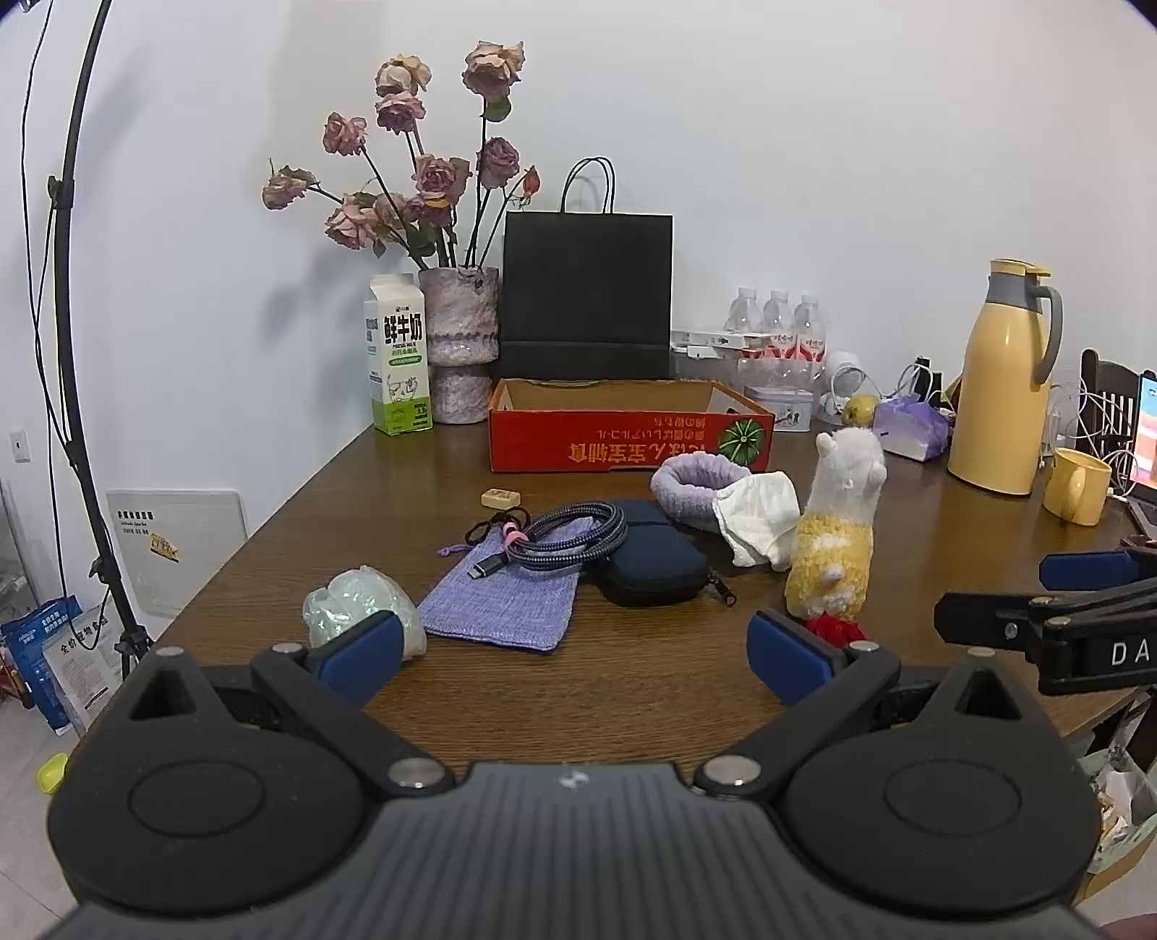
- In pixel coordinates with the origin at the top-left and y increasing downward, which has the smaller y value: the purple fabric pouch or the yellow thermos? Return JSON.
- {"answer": "the yellow thermos"}
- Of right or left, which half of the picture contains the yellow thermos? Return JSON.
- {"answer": "right"}
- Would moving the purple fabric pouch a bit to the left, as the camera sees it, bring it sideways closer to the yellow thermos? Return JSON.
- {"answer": "no"}
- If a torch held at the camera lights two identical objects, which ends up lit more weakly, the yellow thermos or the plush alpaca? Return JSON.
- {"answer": "the yellow thermos"}
